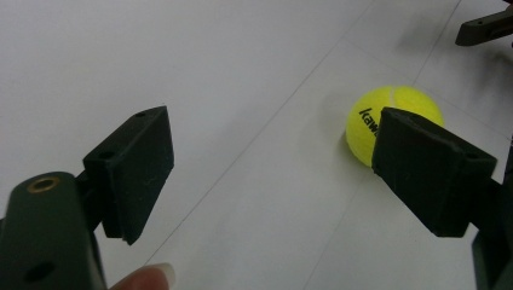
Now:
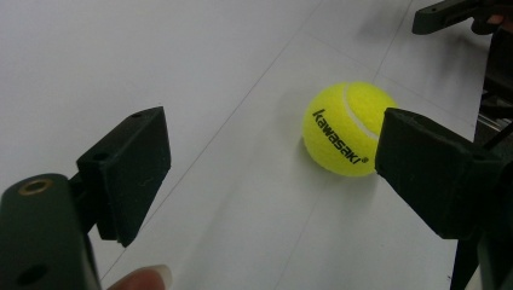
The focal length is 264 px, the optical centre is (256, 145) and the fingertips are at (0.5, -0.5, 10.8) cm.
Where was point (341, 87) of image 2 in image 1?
[387, 89]
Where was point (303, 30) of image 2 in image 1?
[345, 38]
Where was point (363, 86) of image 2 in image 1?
[408, 90]
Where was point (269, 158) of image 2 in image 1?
[312, 152]
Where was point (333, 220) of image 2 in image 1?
[370, 212]
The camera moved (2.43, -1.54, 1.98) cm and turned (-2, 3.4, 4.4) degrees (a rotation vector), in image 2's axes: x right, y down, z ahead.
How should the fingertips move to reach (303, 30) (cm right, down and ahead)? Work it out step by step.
Same point in image 1: (345, 38)
Lens distortion: small, but there's too little parallax to triangulate reliably
Depth by eye ≈ 27.9 cm
Right of the camera = (x - centre x) * depth / focal length = (303 - 256) * 27.9 / 264 = 5.0 cm
Down from the camera = (y - centre y) * depth / focal length = (30 - 145) * 27.9 / 264 = -12.2 cm
From the fingertips = (right, down, depth) - fingertips = (5.0, -12.2, 27.9) - (0.5, -0.5, 10.8) = (4.5, -11.7, 17.1) cm
Would closing now pinch that exact spot? no
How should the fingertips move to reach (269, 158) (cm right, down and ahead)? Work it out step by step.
Same point in image 1: (312, 152)
Lens distortion: small
Corrected for the turn = (312, 152) rotated by (2, -3.4, -4.4) degrees = (296, 139)
Shift in x = 296 - 269 = 27 px
Pixels from centre = 296 - 256 = 40 px
Depth = (focal length * move right - pixels from centre * move ahead) / shift = (264 * 2.43 - 40 * 1.98) / 27 = (641.52 - 79.2) / 27 = 562.32 / 27 = 20.8 cm
Right of the camera = (x - centre x) * depth / focal length = (269 - 256) * 20.8 / 264 = 1.0 cm
Down from the camera = (y - centre y) * depth / focal length = (158 - 145) * 20.8 / 264 = 1.0 cm
From the fingertips = (right, down, depth) - fingertips = (1.0, 1.0, 20.8) - (0.5, -0.5, 10.8) = (0.5, 1.5, 10.0) cm
Would closing now pinch that exact spot? no
